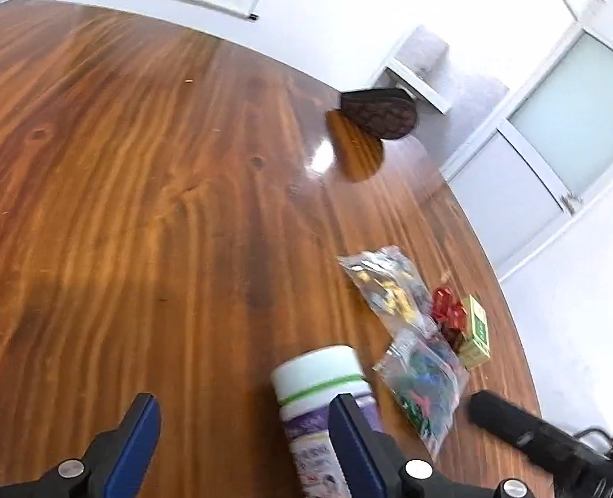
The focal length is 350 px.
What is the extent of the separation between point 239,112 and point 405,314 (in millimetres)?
287

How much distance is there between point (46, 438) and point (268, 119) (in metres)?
0.401

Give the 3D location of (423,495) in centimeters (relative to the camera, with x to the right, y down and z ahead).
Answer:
(2.9, 5.3, 6.2)

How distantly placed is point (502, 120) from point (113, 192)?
2.189m

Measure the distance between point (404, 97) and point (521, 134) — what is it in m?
1.574

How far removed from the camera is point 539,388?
4.273 ft

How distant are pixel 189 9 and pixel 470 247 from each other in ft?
4.496

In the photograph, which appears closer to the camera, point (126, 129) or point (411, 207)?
point (126, 129)

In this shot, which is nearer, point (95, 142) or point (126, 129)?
point (95, 142)

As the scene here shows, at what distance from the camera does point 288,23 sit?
1.316m

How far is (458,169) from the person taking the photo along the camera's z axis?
2.032 metres

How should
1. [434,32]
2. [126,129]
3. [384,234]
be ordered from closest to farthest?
[126,129] < [384,234] < [434,32]

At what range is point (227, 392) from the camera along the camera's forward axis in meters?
0.174

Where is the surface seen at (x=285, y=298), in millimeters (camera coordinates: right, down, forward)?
(-14, 34, 242)

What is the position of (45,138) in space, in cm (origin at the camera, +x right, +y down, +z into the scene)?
(-19.7, -9.8, 21.3)

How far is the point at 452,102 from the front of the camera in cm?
219.0

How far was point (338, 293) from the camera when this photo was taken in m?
0.277

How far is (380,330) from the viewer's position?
0.279 meters

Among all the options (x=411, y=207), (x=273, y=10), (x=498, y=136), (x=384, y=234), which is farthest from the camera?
(x=498, y=136)

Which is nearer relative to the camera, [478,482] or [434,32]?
[478,482]

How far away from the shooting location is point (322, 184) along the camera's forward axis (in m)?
0.377

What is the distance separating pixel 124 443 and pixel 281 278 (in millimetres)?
184

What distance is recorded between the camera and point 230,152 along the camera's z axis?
1.060ft
